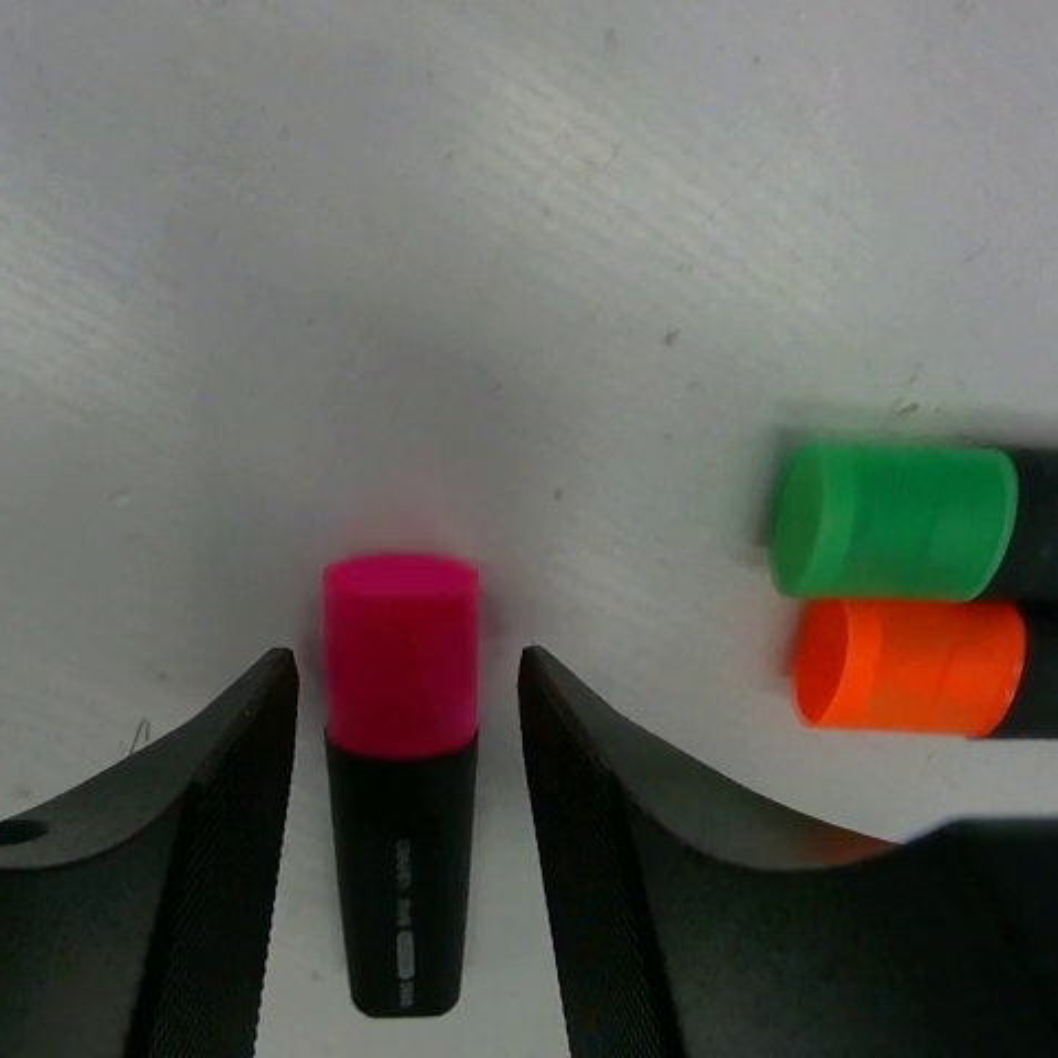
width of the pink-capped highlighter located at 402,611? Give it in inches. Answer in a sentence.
Measured across, the pink-capped highlighter located at 402,611 comes to 1.0 in.
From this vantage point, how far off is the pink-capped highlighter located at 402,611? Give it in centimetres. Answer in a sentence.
The pink-capped highlighter located at 402,611 sits 14.0 cm from the camera.
